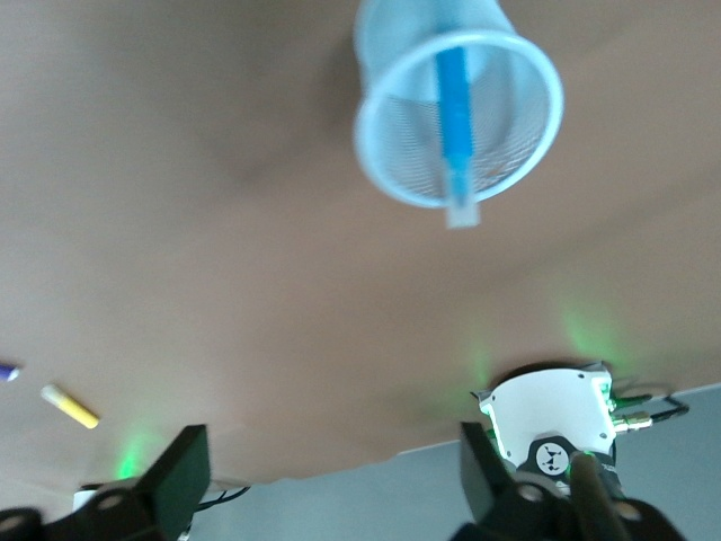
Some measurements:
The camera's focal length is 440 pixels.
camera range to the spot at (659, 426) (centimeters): 75.6
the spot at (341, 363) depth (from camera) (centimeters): 57.4
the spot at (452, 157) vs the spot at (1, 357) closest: spot at (452, 157)
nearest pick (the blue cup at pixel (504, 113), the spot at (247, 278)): blue cup at pixel (504, 113)
